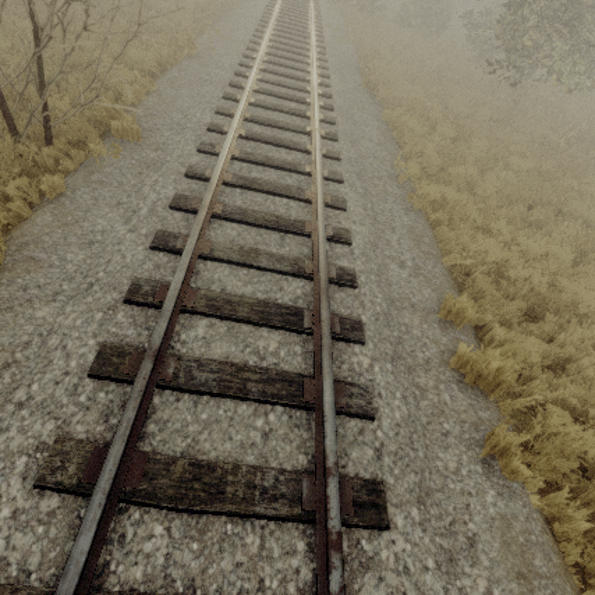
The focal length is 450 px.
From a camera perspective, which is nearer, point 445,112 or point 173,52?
point 173,52

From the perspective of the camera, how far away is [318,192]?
22.4 ft

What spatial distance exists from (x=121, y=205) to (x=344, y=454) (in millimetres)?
4506

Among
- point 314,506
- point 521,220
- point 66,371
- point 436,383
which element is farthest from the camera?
point 521,220

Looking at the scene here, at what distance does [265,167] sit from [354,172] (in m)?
1.78

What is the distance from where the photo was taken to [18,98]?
6.62m

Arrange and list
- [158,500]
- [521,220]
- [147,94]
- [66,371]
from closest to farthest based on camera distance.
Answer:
[158,500] < [66,371] < [521,220] < [147,94]

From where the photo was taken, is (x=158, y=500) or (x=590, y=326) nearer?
(x=158, y=500)

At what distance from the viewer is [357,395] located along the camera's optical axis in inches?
160

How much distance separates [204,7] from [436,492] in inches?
799

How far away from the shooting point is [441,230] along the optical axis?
8145 mm

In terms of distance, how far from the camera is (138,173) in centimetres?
692

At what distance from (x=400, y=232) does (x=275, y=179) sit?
2.20m

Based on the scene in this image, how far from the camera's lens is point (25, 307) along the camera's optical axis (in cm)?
432

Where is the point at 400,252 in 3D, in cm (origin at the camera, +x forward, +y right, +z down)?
(678, 154, -63)

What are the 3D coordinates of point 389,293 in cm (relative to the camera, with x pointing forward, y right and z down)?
(580, 119, -3)

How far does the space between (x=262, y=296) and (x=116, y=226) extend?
2.18 meters

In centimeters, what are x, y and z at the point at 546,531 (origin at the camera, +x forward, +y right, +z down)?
(374, 219, 206)

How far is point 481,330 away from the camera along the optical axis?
651 cm

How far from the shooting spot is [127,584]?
2534 millimetres

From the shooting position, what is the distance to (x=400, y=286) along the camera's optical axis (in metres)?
6.07

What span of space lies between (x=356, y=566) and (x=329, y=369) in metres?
1.62

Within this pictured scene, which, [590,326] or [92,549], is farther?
[590,326]
